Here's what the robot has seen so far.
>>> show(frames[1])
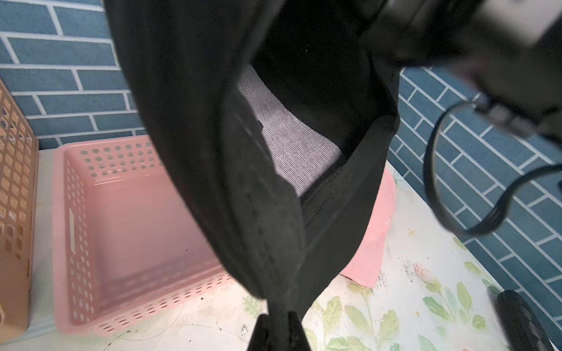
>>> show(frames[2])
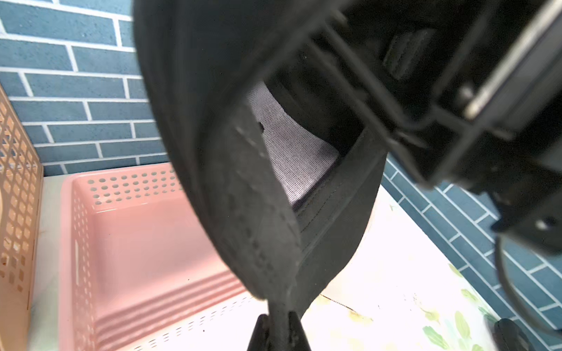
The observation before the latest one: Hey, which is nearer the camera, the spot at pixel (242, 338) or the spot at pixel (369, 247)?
The spot at pixel (242, 338), by the look of it.
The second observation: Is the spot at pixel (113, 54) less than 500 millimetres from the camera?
Yep
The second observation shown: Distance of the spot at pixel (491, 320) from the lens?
Close to 499 millimetres.
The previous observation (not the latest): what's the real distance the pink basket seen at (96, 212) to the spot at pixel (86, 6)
Best guess: 281 millimetres.
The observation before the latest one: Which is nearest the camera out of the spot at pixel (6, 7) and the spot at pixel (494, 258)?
The spot at pixel (6, 7) is closer.
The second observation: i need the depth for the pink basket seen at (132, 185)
Roughly 403 millimetres from the viewpoint.
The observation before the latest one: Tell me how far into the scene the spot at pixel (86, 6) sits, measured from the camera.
333 millimetres from the camera.
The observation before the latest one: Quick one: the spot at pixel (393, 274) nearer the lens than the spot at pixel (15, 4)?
Nope
